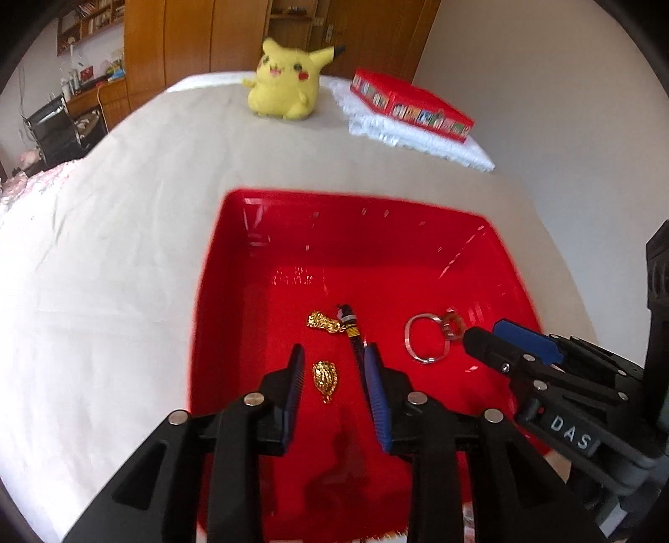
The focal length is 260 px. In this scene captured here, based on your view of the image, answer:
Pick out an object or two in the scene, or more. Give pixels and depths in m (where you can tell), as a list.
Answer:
- gold pendant [325,378]: 0.180 m
- gold charm [321,322]: 0.202 m
- red box [412,105]: 0.403 m
- silver hoop [425,336]
- red plastic bin [233,267]: 0.193 m
- small translucent ring [454,325]

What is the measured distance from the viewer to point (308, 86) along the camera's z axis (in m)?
0.34

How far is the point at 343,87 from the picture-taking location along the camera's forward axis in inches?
21.49

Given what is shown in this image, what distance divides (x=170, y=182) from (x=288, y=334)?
0.25 meters

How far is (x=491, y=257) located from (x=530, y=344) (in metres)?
0.12

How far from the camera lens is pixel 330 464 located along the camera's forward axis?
14.8 cm

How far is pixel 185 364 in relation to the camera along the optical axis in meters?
0.16

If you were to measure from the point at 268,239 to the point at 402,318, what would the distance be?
0.461 ft

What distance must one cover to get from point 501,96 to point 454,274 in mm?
1429

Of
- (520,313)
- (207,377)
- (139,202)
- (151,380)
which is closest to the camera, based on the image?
(207,377)

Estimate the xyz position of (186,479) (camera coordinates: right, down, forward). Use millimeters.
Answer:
(-38, 51, 44)

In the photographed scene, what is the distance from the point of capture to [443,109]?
0.42m

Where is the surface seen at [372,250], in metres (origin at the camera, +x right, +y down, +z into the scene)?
(0.038, -0.033, 0.249)

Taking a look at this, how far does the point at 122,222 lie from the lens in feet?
0.70

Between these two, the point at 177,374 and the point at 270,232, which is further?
the point at 270,232

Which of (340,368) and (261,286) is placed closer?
(340,368)

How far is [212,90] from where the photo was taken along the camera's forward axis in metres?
0.47

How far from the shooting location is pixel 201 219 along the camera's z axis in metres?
0.24
